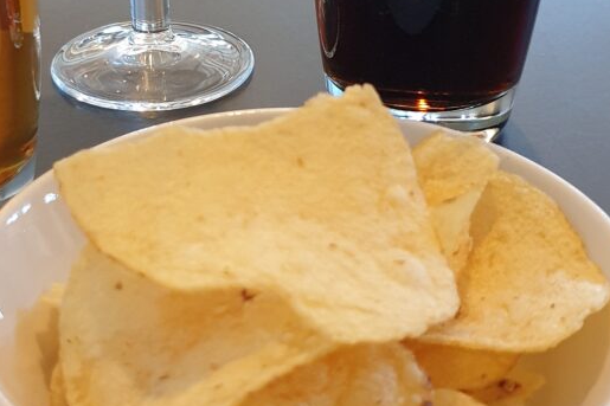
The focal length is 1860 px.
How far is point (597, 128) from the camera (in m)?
0.48
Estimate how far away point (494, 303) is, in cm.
35.8
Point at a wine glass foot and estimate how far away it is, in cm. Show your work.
Pixel: (153, 66)
Endpoints: (51, 71), (252, 62)
Apparent span = √((252 - 51)² + (71 - 62)²) = 201 px
Actual span ≈ 5.6 cm
Depth = focal length · actual span / apparent span = 1860 · 5.6 / 201 = 51.8 cm
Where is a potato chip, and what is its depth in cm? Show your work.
Pixel: (276, 214)
Endpoints: (55, 171), (440, 250)
Apparent span = √((440 - 55)² + (250 - 171)²) = 393 px
Actual span ≈ 7.4 cm
Depth = focal length · actual span / apparent span = 1860 · 7.4 / 393 = 35.0 cm
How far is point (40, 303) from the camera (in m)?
0.37
